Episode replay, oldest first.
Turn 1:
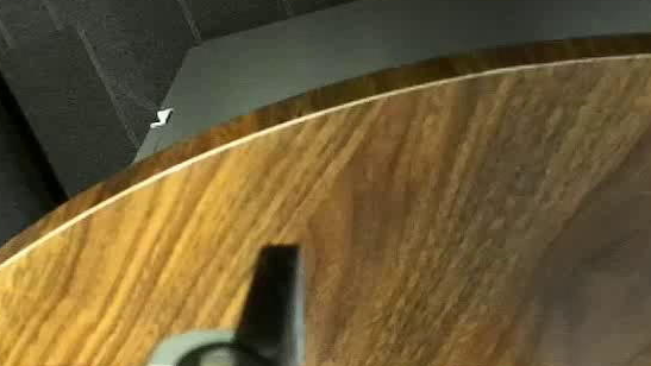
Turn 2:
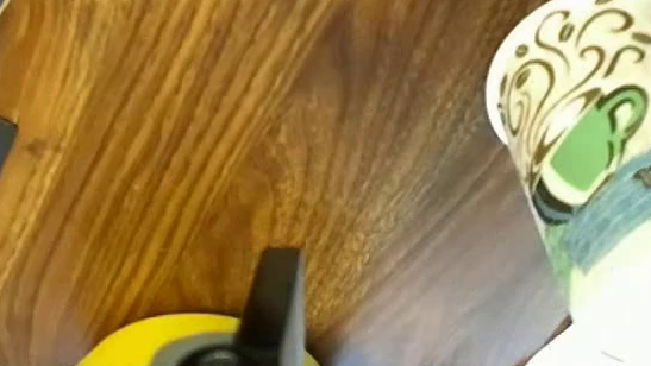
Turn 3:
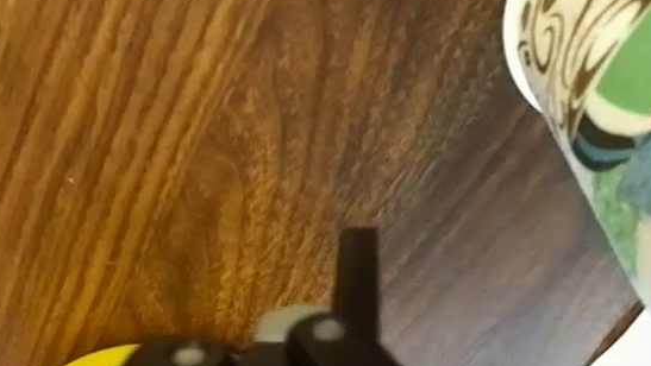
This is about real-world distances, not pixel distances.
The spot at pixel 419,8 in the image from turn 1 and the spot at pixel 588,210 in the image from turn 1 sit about 82.2 cm from each other.
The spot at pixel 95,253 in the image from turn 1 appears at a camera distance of 29.3 cm.
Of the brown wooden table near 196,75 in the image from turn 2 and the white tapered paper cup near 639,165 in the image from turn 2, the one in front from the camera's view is the white tapered paper cup.
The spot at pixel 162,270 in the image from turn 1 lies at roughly 29.5 cm from the camera.
